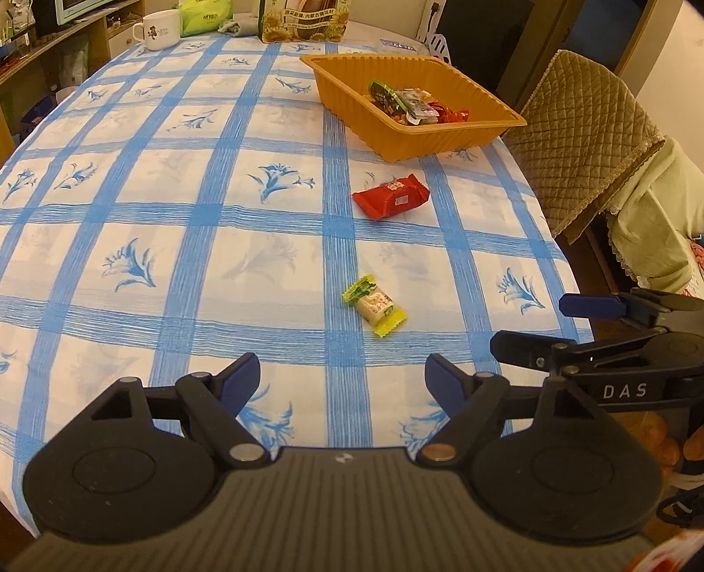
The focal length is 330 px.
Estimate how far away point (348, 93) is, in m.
0.32
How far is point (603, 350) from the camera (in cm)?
11.6
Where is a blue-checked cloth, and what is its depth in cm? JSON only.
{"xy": [181, 225], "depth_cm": 26.4}
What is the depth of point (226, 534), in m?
0.04
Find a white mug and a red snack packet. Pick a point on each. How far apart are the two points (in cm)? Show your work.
White mug: at (159, 28), depth ≈ 45.4 cm
Red snack packet: at (394, 197), depth ≈ 29.3 cm
Gap across the image ≈ 62.2 cm
Depth gap = 45.4 - 29.3 = 16.1 cm
Straight-line distance = √(gap across the image² + depth gap²) = √(62.2² + 16.1²) = 64.2 cm
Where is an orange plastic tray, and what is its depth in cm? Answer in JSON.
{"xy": [456, 86], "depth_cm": 46.6}
